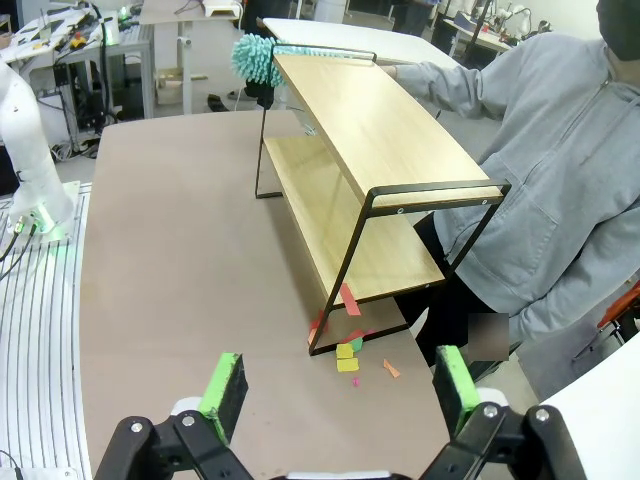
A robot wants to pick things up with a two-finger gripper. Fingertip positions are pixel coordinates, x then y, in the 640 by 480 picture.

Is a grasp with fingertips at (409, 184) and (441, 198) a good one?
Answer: No

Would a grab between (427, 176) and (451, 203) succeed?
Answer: Yes

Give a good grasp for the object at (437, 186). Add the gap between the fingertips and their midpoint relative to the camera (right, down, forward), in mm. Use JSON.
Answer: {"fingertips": [[430, 180], [446, 199]], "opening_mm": 31, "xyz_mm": [134, -65, 382]}

